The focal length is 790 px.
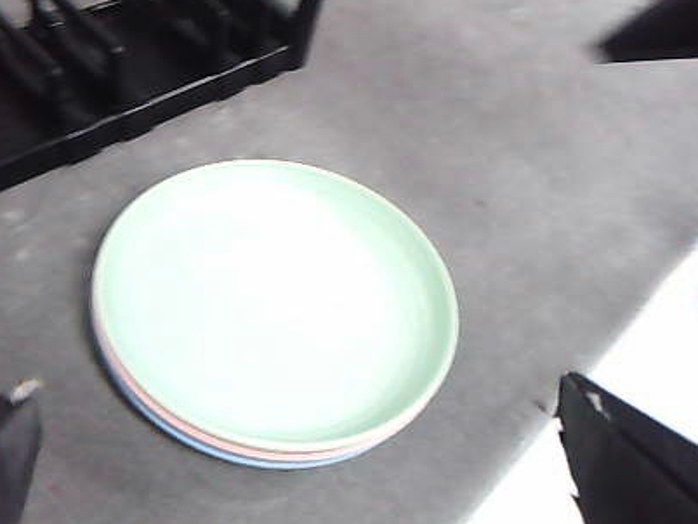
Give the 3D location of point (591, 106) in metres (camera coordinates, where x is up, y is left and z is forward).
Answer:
(0.138, -0.214, 0.706)

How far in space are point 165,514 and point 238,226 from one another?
184 mm

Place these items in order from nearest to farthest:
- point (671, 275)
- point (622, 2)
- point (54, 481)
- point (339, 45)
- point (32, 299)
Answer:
point (54, 481) → point (32, 299) → point (671, 275) → point (339, 45) → point (622, 2)

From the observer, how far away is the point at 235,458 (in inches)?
15.74

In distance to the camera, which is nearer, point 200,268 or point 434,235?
point 200,268

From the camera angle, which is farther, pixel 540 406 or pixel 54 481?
pixel 540 406

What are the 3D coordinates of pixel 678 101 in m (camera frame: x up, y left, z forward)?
(0.150, -0.305, 0.748)

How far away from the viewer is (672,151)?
0.696m

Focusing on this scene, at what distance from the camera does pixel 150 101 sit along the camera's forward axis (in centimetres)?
52.9

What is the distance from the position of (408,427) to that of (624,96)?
425 millimetres

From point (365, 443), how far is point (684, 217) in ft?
1.210

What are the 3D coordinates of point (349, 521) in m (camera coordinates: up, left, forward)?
(-0.133, 0.000, 0.416)

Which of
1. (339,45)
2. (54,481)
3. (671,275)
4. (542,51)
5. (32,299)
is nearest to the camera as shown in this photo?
(54,481)

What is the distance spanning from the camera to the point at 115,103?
0.523 m

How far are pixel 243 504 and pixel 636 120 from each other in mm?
500

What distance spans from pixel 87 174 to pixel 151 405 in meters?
0.181

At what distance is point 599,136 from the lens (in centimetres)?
68.2

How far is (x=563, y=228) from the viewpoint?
1.967 ft

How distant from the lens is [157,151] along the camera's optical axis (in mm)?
534

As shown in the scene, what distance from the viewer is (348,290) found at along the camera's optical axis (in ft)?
1.636

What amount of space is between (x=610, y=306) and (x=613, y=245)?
60 mm

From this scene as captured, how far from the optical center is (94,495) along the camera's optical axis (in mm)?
387

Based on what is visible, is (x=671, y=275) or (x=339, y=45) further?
(x=339, y=45)
